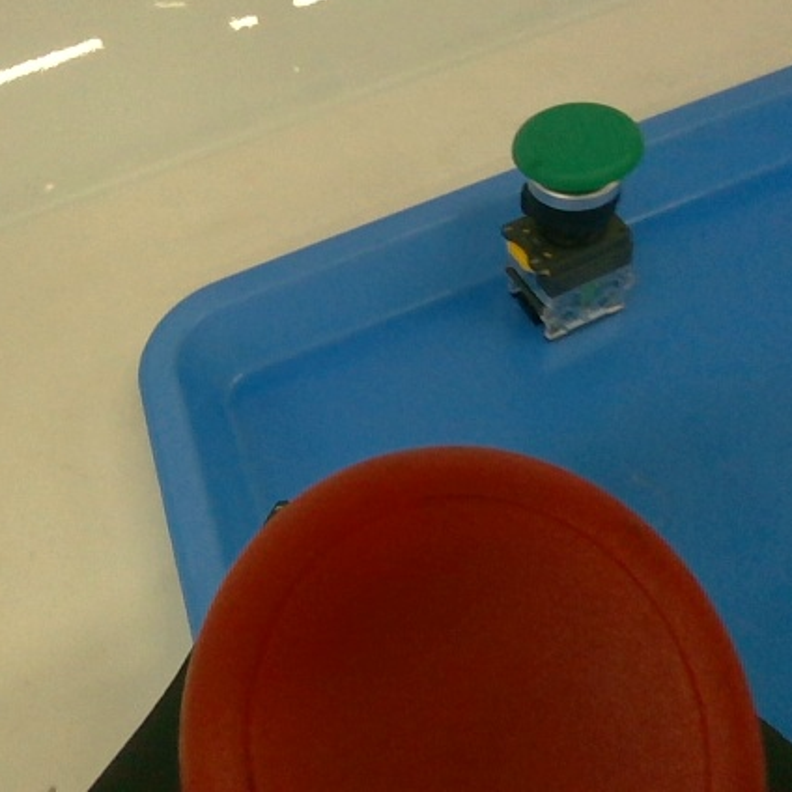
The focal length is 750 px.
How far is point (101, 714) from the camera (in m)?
0.227
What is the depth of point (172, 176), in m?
0.387
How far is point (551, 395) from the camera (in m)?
0.261
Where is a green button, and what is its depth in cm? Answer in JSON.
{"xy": [574, 148], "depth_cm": 22.4}
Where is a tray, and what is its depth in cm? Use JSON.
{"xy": [744, 408], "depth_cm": 24.5}
